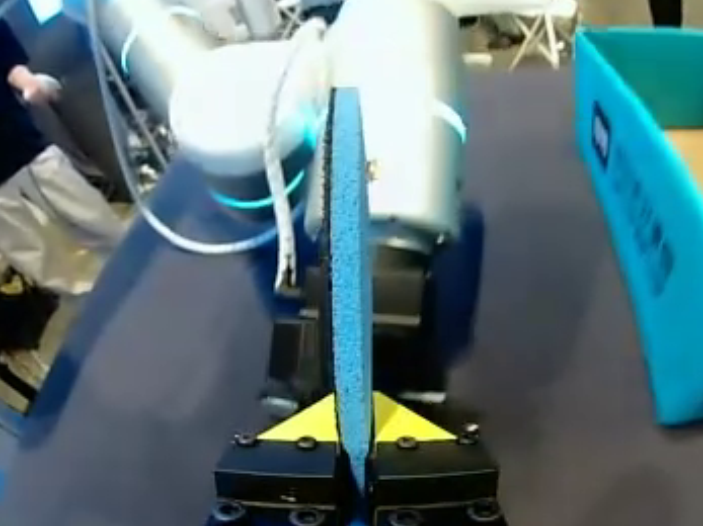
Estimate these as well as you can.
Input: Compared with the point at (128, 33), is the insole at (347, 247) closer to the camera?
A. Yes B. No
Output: A.
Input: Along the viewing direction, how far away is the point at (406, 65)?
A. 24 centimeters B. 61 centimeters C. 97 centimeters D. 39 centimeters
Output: A.
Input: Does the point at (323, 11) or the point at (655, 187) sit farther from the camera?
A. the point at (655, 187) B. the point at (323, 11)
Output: B.
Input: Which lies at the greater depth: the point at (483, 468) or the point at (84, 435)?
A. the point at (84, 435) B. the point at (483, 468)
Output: A.
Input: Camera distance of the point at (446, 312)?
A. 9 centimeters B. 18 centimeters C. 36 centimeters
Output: C.
